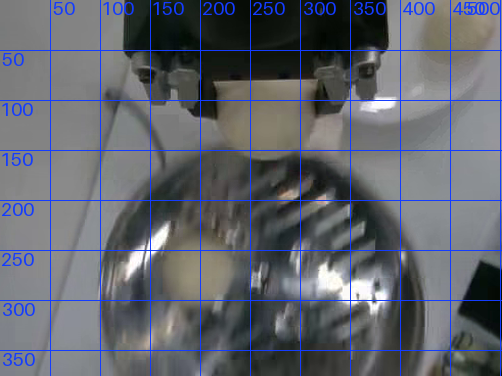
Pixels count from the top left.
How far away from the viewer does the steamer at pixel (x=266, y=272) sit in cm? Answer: 37.2
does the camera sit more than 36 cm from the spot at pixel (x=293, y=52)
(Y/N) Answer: N
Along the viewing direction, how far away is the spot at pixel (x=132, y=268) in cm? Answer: 35.4
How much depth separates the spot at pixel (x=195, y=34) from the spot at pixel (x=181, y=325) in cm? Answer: 23.9
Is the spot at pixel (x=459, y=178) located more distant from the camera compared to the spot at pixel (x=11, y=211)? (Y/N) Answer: N
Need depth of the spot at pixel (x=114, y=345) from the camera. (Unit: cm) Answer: 33.1
